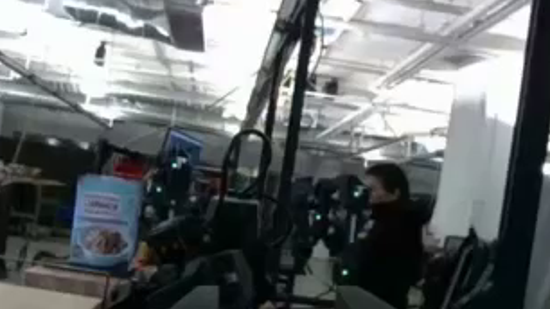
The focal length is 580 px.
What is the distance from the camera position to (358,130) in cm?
539.2

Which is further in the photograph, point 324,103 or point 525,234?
point 324,103

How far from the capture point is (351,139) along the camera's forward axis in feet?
17.69

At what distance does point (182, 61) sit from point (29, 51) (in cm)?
138.2

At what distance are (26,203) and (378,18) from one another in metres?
3.33

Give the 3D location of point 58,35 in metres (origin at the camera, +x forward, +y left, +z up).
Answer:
(5.164, 1.931, 1.058)

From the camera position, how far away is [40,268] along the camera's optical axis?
5.737 ft

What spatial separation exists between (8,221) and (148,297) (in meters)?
4.91

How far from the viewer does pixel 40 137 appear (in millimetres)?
5155

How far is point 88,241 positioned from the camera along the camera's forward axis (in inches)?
71.52

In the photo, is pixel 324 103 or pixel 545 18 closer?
pixel 545 18

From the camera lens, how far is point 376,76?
5354 millimetres

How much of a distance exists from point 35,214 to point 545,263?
4.23 meters

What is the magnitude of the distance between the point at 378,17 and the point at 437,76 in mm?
1064

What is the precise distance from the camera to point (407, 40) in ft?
15.75

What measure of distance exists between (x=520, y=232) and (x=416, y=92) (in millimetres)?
4702

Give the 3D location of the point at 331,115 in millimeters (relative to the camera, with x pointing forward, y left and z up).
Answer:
(5358, -498, 335)

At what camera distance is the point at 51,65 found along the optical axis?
5237 millimetres

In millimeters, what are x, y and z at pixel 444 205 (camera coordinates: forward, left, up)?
(4900, -1392, -433)

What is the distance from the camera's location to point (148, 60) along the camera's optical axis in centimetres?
528.5
